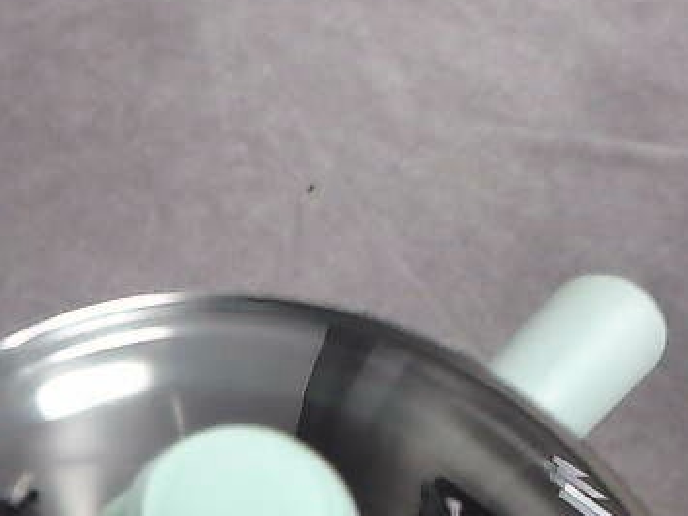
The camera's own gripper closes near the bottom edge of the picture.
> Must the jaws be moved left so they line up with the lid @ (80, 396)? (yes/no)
yes
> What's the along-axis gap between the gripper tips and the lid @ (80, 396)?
approximately 5.8 cm
